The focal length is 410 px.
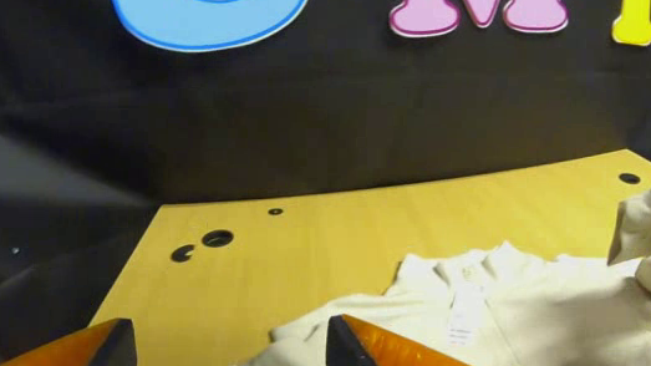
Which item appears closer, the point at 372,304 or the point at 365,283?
the point at 372,304

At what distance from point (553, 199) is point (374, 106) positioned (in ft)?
1.305

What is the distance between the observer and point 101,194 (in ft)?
2.268

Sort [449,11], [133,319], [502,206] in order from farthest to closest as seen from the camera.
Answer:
[502,206] → [449,11] → [133,319]

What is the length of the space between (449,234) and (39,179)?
72.8cm

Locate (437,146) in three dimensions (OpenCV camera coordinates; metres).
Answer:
(0.209, -0.071, 0.716)

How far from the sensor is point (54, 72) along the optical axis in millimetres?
503

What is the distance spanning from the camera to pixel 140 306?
1.567ft

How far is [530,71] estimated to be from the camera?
63.5 centimetres

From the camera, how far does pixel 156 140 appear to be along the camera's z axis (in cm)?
62.6

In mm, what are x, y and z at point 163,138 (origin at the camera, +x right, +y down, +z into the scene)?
(-272, -83, 629)

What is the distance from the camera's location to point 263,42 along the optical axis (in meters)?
0.545

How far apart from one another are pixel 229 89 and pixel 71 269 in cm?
51.4

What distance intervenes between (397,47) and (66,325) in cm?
85.3

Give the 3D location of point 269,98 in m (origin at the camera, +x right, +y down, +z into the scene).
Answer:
(-0.086, -0.150, 0.609)

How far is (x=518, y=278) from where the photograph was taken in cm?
47.4

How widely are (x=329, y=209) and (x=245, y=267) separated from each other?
0.696ft

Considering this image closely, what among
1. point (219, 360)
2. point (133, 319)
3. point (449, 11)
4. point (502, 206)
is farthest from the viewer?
point (502, 206)

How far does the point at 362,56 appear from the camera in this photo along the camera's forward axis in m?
0.582

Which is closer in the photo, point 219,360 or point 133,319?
point 219,360

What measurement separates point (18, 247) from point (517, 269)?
826 mm

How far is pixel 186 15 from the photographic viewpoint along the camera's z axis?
0.485 m

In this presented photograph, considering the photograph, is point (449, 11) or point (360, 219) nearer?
point (449, 11)
